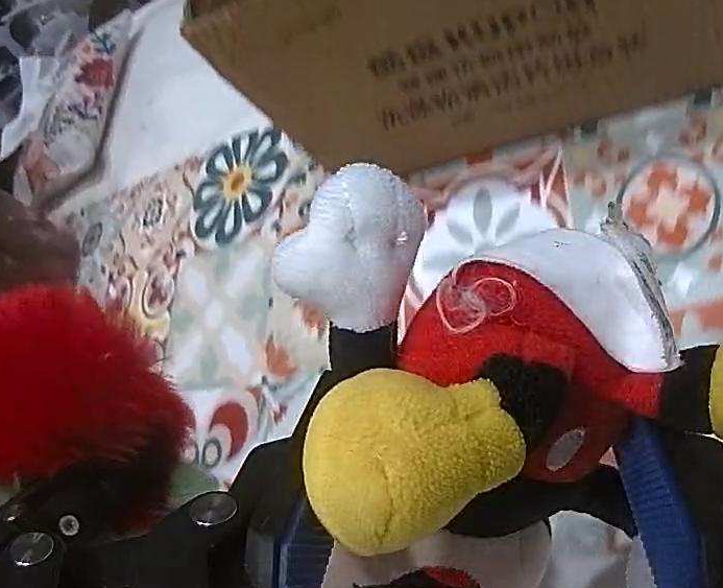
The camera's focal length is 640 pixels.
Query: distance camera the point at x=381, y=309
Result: around 104 mm
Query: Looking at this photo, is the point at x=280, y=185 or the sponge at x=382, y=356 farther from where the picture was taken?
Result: no sponge in this image
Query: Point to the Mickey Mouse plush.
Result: x=527, y=397
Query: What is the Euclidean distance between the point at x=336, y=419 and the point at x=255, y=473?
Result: around 19 mm
